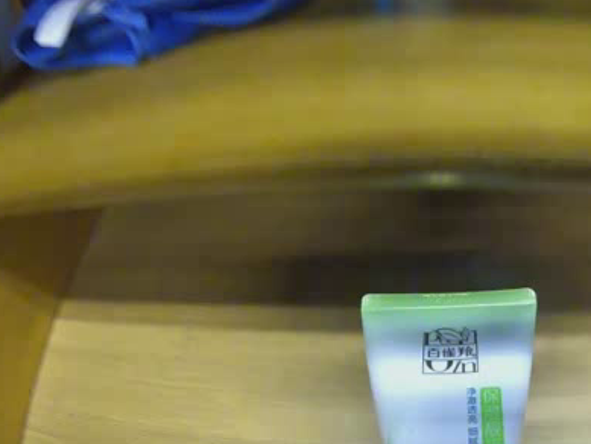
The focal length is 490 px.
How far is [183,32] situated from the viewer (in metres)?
0.24

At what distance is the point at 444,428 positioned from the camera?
0.10 meters

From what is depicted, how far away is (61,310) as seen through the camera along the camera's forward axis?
0.29 meters

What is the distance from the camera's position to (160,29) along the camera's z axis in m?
0.24
